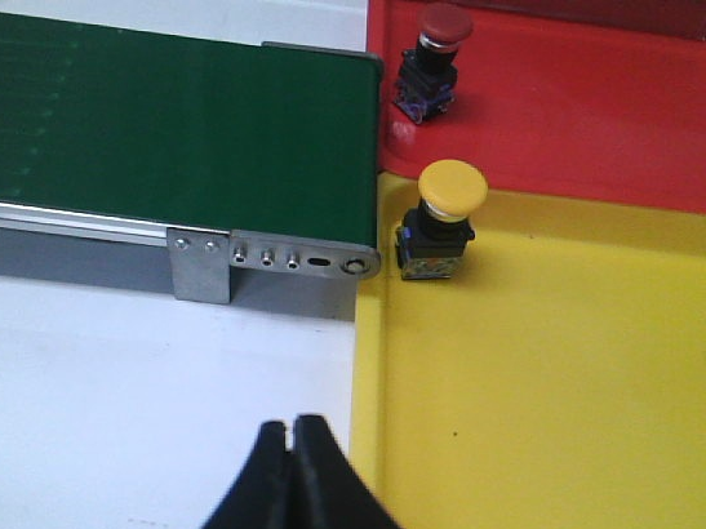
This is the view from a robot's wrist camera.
Which is closer: the yellow button near column 452, row 190, the red tray near column 577, row 115? Reply in plain English. Looks like the yellow button.
The yellow button near column 452, row 190 — how wide is it in reality? Reply in plain English. 3.6 cm or so.
Looking at this photo, is the red button near column 444, row 25 or the yellow tray near column 527, row 413 farther from where the picture was taken? Reply in plain English. The red button is the farther one.
